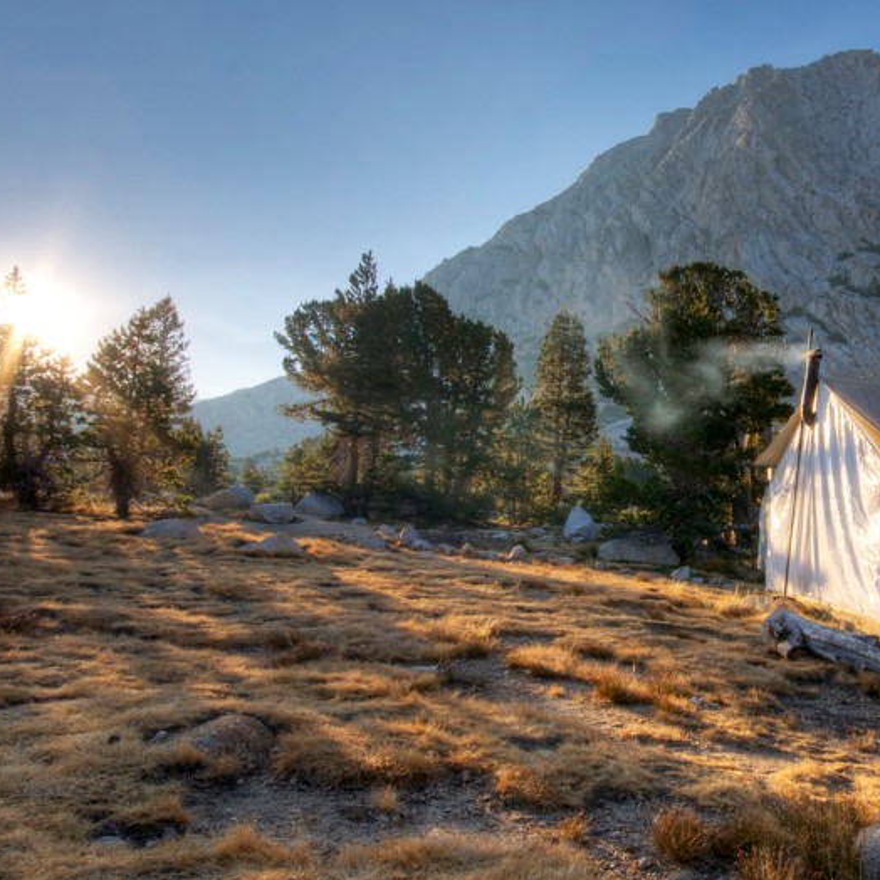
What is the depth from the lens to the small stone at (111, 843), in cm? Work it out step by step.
Edges: (91, 843), (130, 843)
Actual size parallel to the image plane: about 25.5 cm
Apparent size = 130 - 91 = 39 px
Focal length: about 630 px
Depth = focal length * actual size / apparent size = 630 * 25.5 / 39 = 411.9 cm
